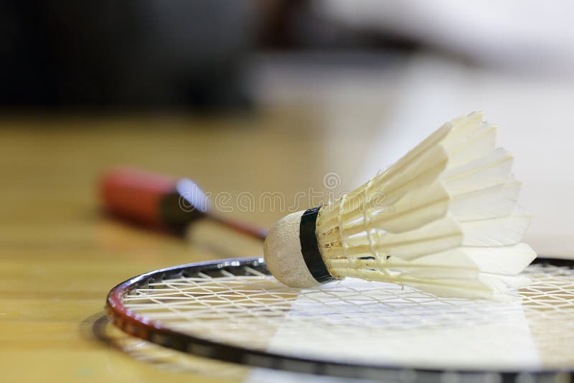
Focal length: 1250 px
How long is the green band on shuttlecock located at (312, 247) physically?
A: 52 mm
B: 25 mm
B: 25 mm
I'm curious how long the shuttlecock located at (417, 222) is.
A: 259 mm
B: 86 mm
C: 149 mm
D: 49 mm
B: 86 mm
